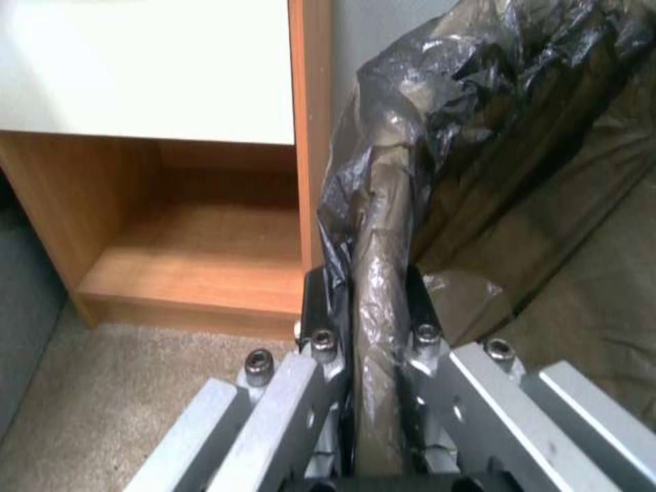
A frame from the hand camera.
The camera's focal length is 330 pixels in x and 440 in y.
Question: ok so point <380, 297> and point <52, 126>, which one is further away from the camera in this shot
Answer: Point <52, 126>

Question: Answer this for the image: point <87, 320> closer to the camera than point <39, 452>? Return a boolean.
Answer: False

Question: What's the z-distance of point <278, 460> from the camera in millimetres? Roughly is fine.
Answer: 73 millimeters

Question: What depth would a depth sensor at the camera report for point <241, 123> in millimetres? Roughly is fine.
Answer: 307 millimeters

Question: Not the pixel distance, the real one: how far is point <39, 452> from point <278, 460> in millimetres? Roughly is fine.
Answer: 526 millimeters

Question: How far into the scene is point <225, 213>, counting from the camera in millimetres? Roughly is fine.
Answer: 630 millimeters

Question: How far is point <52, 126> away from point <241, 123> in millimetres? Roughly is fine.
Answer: 191 millimeters

